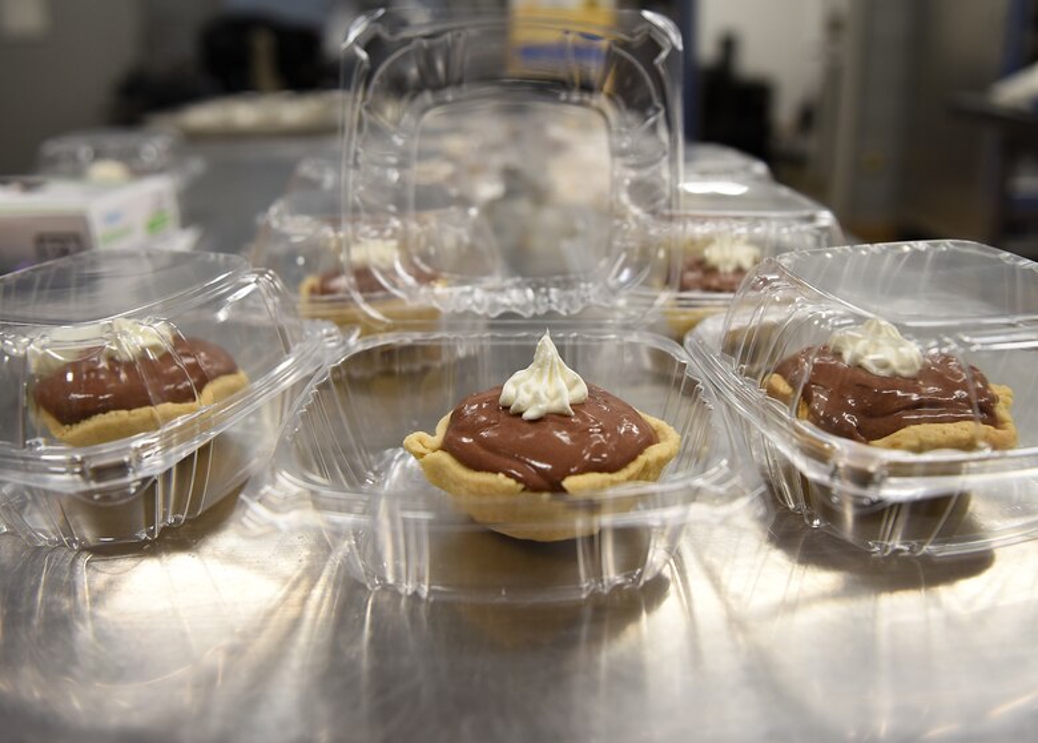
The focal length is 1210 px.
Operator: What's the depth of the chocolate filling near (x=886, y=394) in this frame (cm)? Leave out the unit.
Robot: 36
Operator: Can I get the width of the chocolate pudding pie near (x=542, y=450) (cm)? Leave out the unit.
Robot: 8
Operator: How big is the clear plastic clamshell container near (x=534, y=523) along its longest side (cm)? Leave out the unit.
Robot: 14
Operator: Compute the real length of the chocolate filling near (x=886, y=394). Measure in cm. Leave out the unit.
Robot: 7
